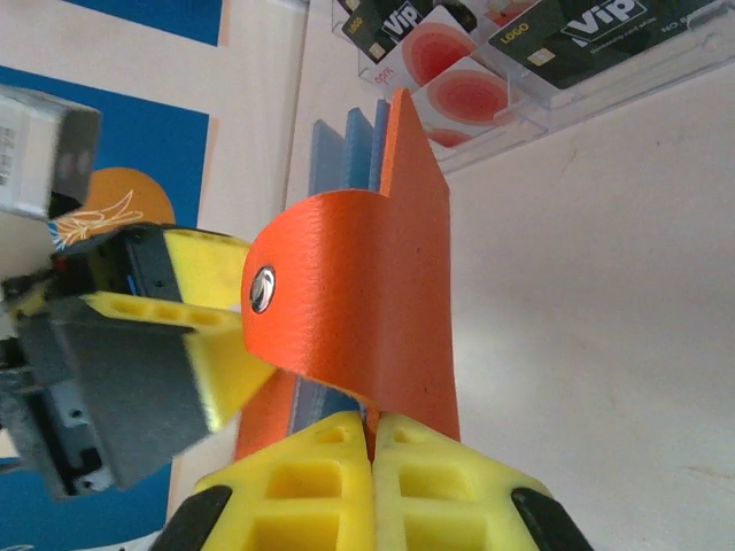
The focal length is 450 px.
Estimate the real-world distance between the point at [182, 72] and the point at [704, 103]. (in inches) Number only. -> 27.8
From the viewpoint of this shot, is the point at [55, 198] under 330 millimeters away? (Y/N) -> Y
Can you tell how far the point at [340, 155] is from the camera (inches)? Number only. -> 4.3
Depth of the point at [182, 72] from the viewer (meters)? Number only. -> 0.692
